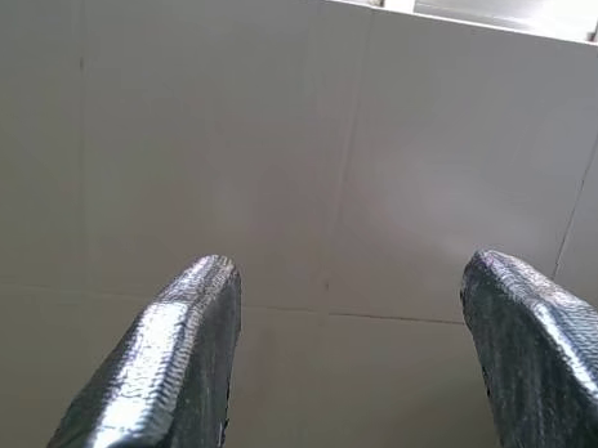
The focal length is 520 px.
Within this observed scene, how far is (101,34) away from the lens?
346 mm

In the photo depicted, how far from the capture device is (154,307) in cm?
7.6

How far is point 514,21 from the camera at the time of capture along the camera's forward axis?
1.462 feet

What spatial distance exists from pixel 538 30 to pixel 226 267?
451 mm

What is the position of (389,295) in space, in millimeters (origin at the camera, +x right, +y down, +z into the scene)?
(75, 60, 431)

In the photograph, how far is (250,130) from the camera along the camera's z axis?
0.376m

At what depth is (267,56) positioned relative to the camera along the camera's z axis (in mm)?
359

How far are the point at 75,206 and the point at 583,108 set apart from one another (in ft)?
1.269

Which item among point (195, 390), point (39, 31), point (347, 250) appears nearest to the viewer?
point (195, 390)

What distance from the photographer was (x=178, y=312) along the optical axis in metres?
0.075

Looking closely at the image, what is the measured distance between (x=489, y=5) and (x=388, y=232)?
0.214m

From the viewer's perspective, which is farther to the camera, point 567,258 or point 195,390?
point 567,258

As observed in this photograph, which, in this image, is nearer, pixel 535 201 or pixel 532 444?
pixel 532 444

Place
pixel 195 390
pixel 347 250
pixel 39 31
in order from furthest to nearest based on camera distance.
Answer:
pixel 347 250
pixel 39 31
pixel 195 390

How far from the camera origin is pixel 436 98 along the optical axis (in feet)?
1.242

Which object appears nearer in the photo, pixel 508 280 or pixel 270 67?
pixel 508 280

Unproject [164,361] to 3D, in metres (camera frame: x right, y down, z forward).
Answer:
(-0.017, 0.017, 0.066)

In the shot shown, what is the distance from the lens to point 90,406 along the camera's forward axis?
0.061 metres

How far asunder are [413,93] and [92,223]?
0.836ft

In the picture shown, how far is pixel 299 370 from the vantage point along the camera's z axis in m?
0.449

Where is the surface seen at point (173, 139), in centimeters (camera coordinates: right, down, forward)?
(-9.0, -6.0, 37.4)

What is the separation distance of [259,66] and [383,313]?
22.2 centimetres

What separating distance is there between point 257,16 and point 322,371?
0.290m
